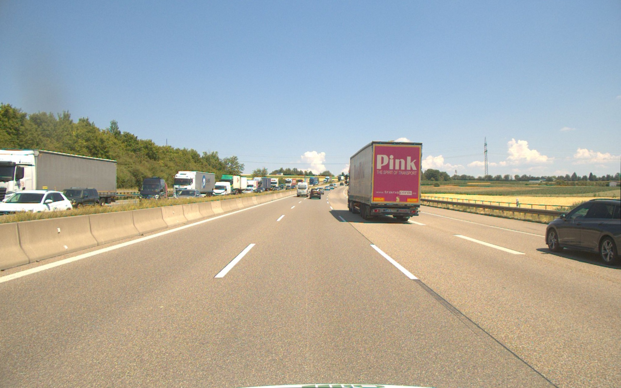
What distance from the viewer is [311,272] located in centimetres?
1015

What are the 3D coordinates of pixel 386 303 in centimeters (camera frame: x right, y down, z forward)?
(100, 151, 733)

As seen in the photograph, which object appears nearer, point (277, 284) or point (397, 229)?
point (277, 284)

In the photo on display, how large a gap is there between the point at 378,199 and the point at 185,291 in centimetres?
1829

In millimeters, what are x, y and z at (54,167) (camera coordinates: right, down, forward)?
(-18355, -1544, 36740)

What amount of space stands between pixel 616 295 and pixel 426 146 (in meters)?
17.6

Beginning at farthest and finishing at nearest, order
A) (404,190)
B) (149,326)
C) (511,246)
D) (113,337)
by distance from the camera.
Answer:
1. (404,190)
2. (511,246)
3. (149,326)
4. (113,337)

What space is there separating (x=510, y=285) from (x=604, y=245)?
479 centimetres

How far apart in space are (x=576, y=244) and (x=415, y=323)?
911 centimetres

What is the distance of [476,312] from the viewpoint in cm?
687

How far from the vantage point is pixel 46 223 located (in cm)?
1187

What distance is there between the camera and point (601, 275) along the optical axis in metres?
10.2

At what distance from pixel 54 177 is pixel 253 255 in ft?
97.5

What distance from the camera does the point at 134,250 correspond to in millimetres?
13579

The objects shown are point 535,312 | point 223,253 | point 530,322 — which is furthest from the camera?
point 223,253

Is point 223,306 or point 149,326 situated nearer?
point 149,326

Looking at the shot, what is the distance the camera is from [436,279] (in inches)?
373

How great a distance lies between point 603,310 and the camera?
711cm

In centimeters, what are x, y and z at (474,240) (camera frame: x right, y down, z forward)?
(540, 159, 1771)

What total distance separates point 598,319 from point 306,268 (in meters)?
5.64

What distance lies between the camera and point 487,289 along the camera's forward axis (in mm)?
8639

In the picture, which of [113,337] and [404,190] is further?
[404,190]

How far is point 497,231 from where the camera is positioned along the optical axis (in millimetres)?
22081
